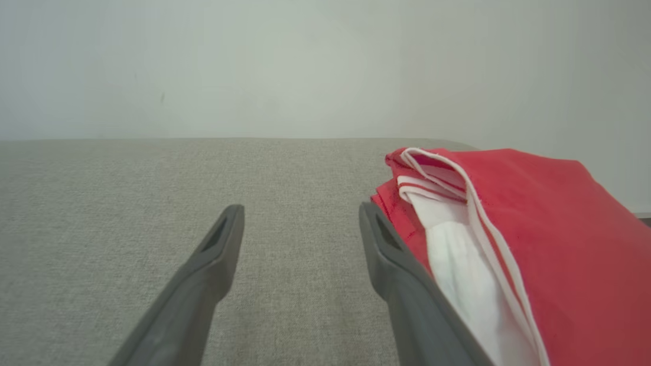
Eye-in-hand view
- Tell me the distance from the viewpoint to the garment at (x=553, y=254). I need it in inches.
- Roughly 5.6 inches
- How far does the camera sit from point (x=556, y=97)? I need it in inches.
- Roughly 22.2 inches
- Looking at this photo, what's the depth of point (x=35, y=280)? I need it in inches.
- Roughly 6.2 inches
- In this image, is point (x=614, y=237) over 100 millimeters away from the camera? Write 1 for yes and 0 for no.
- 1
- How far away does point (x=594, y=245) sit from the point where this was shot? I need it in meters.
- Roughly 0.150 meters
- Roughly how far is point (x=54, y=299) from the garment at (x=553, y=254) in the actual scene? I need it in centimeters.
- Roughly 26.8 centimeters
